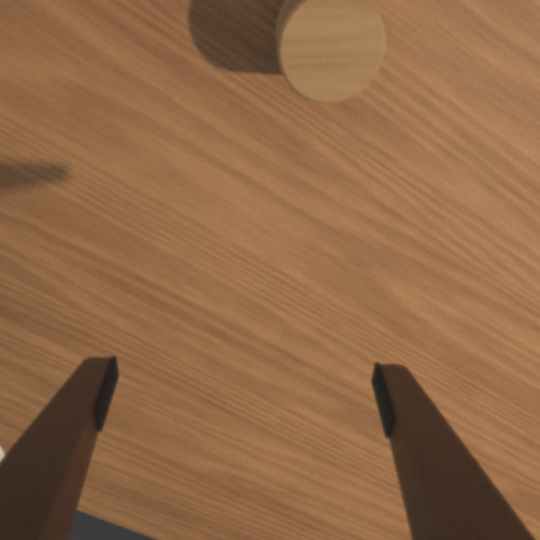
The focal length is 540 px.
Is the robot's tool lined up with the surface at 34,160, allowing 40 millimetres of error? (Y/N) N
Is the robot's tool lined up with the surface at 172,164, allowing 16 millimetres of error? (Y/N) N
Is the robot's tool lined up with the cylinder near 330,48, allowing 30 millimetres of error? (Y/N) N
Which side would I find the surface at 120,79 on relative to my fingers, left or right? left
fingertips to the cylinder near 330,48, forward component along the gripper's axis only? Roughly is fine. 91 millimetres
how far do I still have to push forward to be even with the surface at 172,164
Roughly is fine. 135 millimetres
